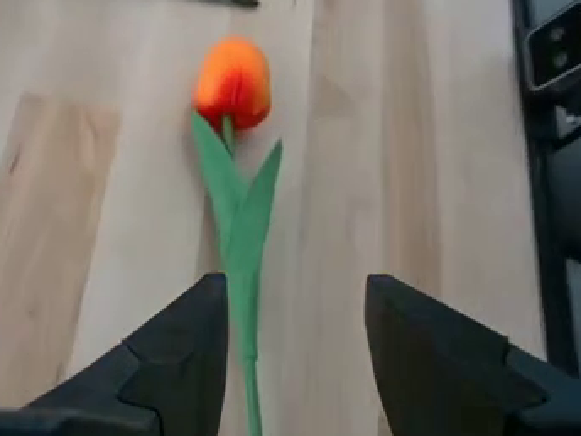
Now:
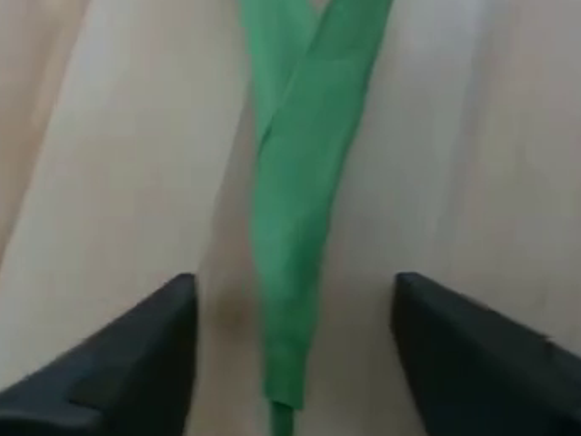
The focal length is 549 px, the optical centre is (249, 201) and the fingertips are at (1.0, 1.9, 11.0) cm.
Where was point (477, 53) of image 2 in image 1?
[303, 183]
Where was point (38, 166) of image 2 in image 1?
[93, 256]
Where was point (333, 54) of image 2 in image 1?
[254, 202]
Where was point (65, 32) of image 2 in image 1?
[98, 182]
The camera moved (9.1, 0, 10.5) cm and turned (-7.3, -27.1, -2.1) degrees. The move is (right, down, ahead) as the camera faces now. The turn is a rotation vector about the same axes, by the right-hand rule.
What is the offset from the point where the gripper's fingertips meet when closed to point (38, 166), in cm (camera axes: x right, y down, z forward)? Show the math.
Same point in image 1: (93, 256)
Lens distortion: small
Corrected for the turn = (93, 256) rotated by (7.3, 27.1, 2.1) degrees = (358, 183)
Parallax in x = 358 - 38 = 320 px
Pixels from centre = 358 - 249 = 109 px
Depth = (focal length * move right - pixels from centre * move ahead) / parallax = (549 * 9.1 - 109 * 10.5) / 320 = (4995.9 - 1144.5) / 320 = 3851.4 / 320 = 12.0 cm
Right of the camera = (x - centre x) * depth / focal length = (38 - 249) * 12.0 / 549 = -4.6 cm
Down from the camera = (y - centre y) * depth / focal length = (166 - 201) * 12.0 / 549 = -0.8 cm
Offset = (right, down, depth) - fingertips = (-4.6, -0.8, 12.0) - (1.0, 1.9, 11.0) = (-5.6, -2.7, 1.0) cm
If I closed now, would that point be between the fingertips? no
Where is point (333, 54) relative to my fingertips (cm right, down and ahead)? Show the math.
Same point in image 1: (254, 202)
Lens distortion: small
Corrected for the turn = (254, 202) rotated by (7.3, 27.1, 2.1) degrees = (539, 131)
Parallax in x = 539 - 333 = 206 px
Pixels from centre = 539 - 249 = 290 px
Depth = (focal length * move right - pixels from centre * move ahead) / parallax = (549 * 9.1 - 290 * 10.5) / 206 = (4995.9 - 3045) / 206 = 1950.9 / 206 = 9.5 cm
Right of the camera = (x - centre x) * depth / focal length = (333 - 249) * 9.5 / 549 = 1.5 cm
Down from the camera = (y - centre y) * depth / focal length = (54 - 201) * 9.5 / 549 = -2.5 cm
Offset = (right, down, depth) - fingertips = (1.5, -2.5, 9.5) - (1.0, 1.9, 11.0) = (0.5, -4.4, -1.5) cm
If I closed now, would that point be between the fingertips? no
